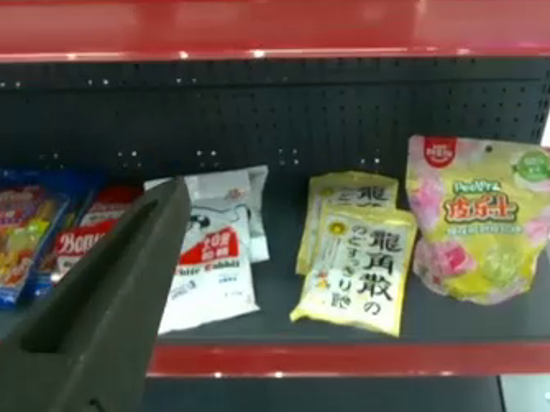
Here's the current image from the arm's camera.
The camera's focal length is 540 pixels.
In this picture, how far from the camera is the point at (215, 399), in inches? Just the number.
41.1

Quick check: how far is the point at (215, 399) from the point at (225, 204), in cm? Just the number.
47.2

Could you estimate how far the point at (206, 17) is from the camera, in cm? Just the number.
35.5

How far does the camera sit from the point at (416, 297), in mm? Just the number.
662

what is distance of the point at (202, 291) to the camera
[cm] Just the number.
68.8

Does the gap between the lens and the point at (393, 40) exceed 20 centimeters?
Yep.

